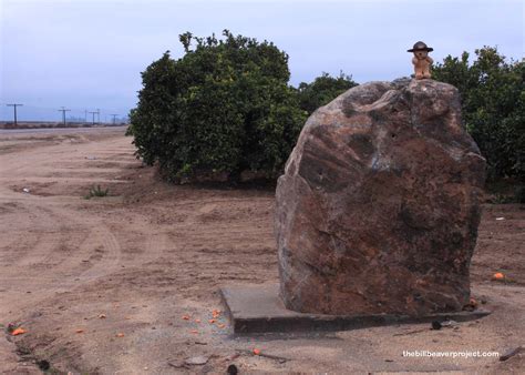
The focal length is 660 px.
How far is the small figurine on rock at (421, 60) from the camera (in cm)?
603.3
